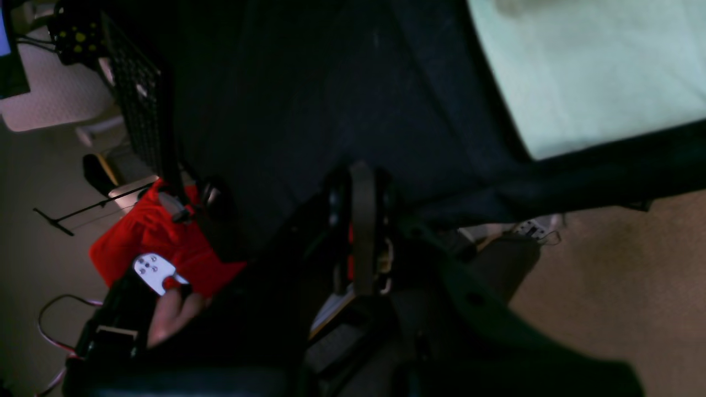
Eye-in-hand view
<question>Find the depth of the T-shirt at pixel (585, 78). In centimetres, please.</question>
<answer>around 12 cm</answer>
<question>Find the depth of the red cloth at pixel (166, 243). In centimetres, please.</question>
<answer>around 107 cm</answer>
<question>Find the depth of pixel (59, 210). In centimetres, please.</question>
<answer>around 277 cm</answer>
<question>Find the depth of pixel (215, 31). In centimetres, please.</question>
<answer>around 31 cm</answer>
<question>Find the depth of pixel (360, 29). In centimetres, please.</question>
<answer>around 19 cm</answer>
